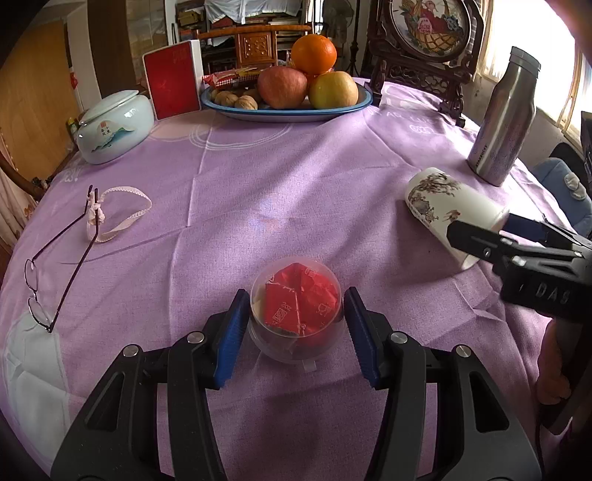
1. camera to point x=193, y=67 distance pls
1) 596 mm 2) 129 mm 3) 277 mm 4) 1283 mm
3)
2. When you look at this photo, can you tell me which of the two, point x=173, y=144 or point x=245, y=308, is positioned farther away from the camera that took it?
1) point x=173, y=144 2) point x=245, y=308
1)
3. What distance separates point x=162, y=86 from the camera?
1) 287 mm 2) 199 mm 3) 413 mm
1)
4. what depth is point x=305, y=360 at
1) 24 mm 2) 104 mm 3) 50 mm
2)
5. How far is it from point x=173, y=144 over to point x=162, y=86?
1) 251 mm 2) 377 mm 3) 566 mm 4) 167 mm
4)
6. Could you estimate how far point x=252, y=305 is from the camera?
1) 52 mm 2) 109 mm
2)
